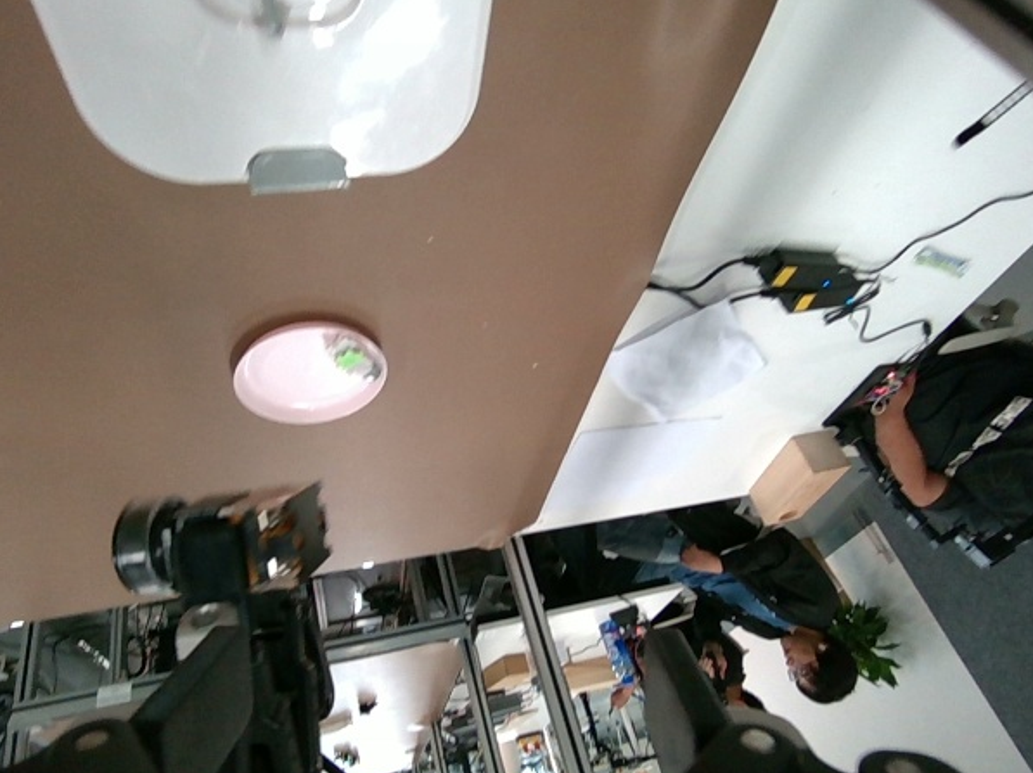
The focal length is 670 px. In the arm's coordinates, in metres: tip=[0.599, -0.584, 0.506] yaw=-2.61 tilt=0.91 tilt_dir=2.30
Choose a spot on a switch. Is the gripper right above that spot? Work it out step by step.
Switch: at (286, 530)
Going straight down, the gripper lands at: (299, 6)
Gap right in the image ~ -0.058 m
Gap up in the image ~ -0.113 m
Image right, in the arm's axes = (cos(yaw), sin(yaw)) = (cos(-2.61), sin(-2.61)) = (-0.862, -0.507)
Image up, in the arm's axes = (-sin(yaw), cos(yaw)) = (0.507, -0.862)
Move = gap right * image right + gap up * image up = -0.058 * (-0.862, -0.507) + (-0.113) * (0.507, -0.862) = (-0.007, 0.127) m
Goal = tip + move = (0.599, -0.584) + (-0.007, 0.127) = (0.592, -0.457) m
Distance to move = sqrt((-0.007)**2 + 0.127**2) = 0.127 m
Lined up (within 0.02 m)? 0.127 >= 0.02, so no
